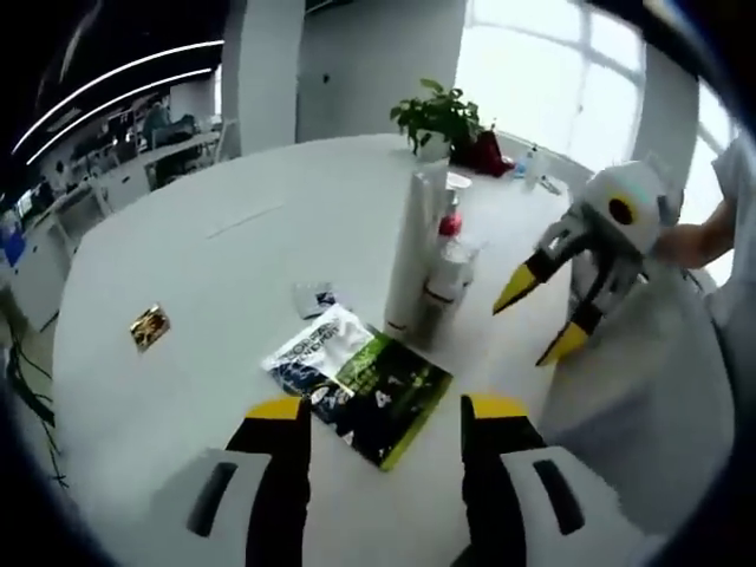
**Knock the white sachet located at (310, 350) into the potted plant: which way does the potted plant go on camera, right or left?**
right

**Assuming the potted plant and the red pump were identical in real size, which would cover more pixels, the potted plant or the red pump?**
the red pump

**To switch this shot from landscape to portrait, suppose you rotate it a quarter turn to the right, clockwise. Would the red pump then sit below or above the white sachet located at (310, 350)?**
below

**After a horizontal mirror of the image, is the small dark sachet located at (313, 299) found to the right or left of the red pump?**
right

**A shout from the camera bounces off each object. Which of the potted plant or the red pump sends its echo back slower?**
the potted plant

